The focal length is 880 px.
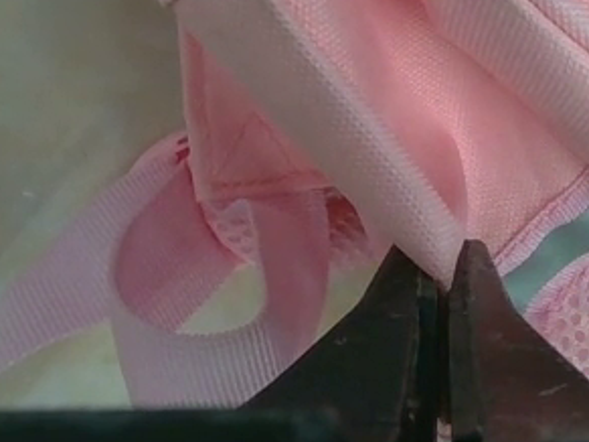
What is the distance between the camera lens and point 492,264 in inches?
5.01

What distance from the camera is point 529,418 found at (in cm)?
7.5

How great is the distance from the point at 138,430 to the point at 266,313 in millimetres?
150

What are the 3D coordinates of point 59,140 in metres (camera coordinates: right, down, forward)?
(-0.049, -0.018, 0.197)

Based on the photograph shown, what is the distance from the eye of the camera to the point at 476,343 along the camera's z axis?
0.312 feet

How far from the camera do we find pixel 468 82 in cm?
13.7

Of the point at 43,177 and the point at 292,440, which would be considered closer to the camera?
the point at 292,440

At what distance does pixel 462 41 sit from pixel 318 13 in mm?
23

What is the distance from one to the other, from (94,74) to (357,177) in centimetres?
9.1

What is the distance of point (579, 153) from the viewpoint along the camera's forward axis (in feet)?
0.443

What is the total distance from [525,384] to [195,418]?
5.4 centimetres

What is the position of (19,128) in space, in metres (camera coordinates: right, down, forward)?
(-0.057, -0.020, 0.194)

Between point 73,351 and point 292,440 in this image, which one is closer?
point 292,440

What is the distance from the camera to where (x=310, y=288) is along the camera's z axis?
0.574 ft

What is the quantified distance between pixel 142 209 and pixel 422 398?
11.7 centimetres

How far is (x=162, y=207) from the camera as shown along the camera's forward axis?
7.60 inches

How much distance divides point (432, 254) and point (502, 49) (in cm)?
3.3

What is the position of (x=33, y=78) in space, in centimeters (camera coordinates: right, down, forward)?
(-5.4, -3.1, 19.4)

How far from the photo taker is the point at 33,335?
7.57 inches

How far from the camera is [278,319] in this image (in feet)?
0.600
